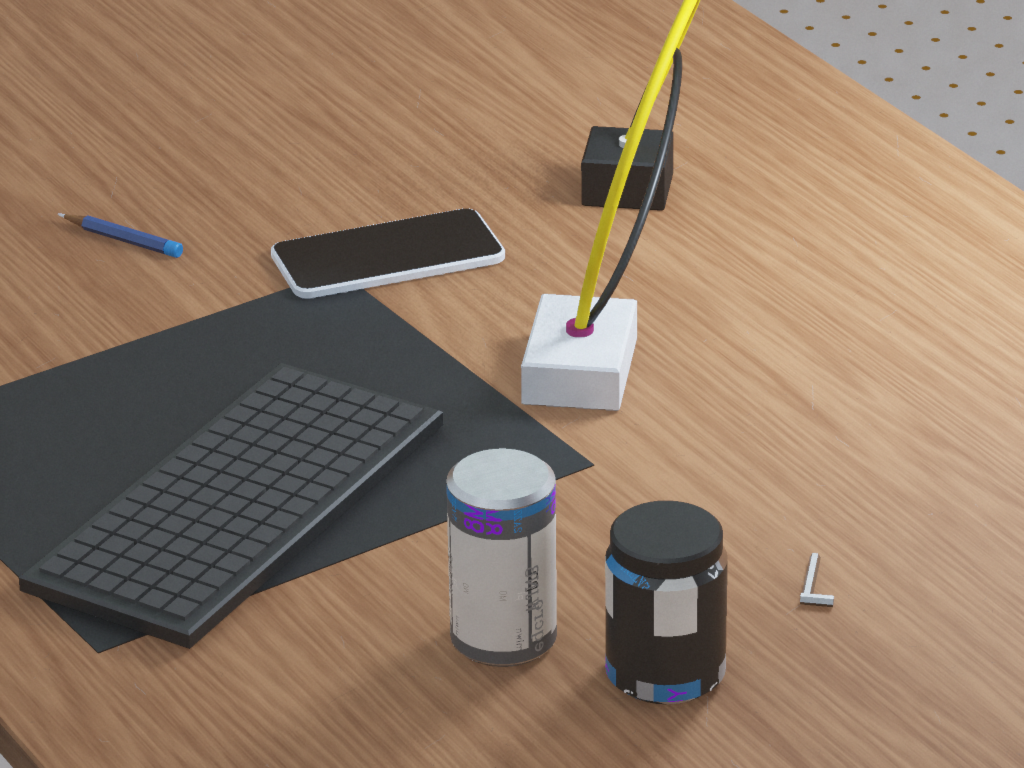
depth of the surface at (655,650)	8.2 ft.
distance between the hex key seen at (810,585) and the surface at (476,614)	0.7 ft.
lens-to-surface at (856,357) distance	9.5 ft.
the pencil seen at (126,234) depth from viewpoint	9.9 ft.
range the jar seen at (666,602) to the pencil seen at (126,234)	2.3 ft.
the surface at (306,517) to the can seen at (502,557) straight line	0.7 ft.
